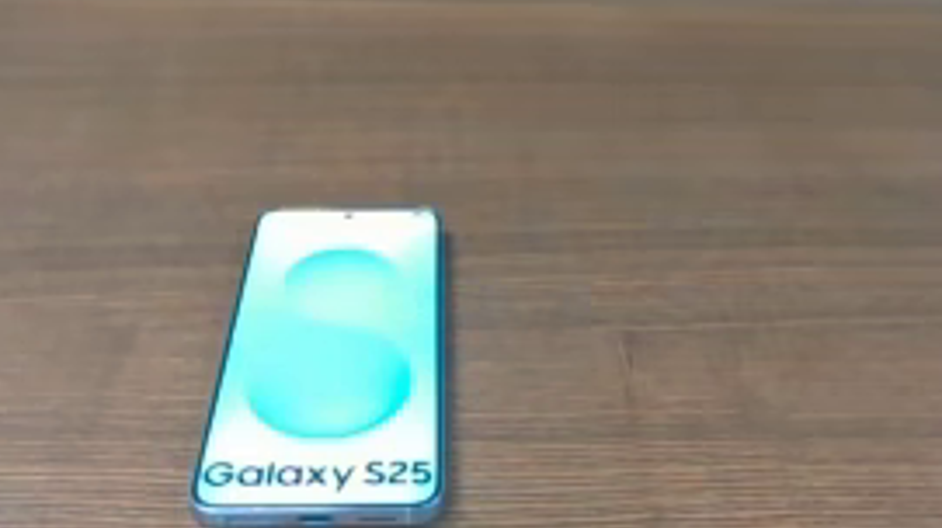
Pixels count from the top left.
The depth of the phone @ 328,408 is 33.6 centimetres.
For the phone @ 328,408, the width is 7.0 centimetres.
